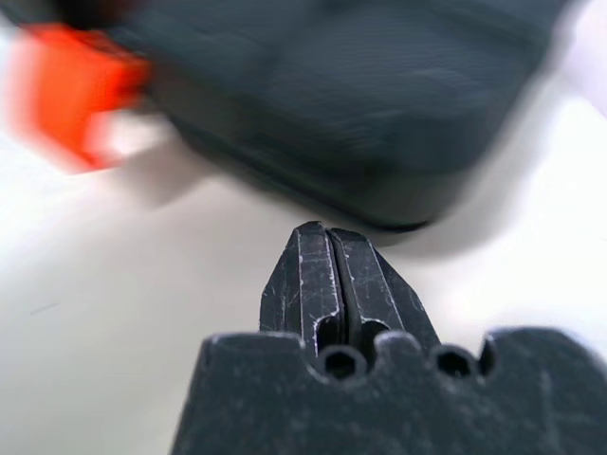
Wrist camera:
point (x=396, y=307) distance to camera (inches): 2.6
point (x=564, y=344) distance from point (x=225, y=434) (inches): 1.9
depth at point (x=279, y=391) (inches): 1.8
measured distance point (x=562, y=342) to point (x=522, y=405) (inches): 0.6
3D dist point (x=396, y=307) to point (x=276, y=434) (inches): 1.2
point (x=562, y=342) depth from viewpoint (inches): 2.1
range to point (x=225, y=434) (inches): 1.7
